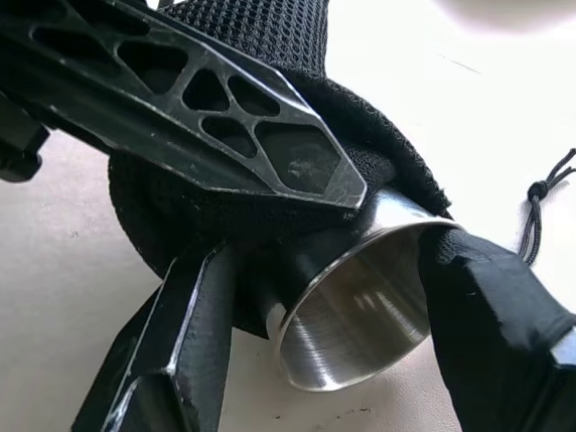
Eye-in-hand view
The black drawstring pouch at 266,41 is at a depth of 94 millimeters.
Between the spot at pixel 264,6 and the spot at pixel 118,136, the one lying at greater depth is the spot at pixel 264,6.
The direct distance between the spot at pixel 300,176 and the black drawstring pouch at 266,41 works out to 40 millimeters.
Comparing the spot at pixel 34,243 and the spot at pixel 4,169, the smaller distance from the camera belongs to the spot at pixel 4,169.
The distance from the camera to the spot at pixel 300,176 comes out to 73 millimeters.
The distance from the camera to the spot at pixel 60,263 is 152 millimeters.
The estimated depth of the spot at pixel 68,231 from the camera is 164 millimeters.
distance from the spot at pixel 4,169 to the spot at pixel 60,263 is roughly 79 millimeters
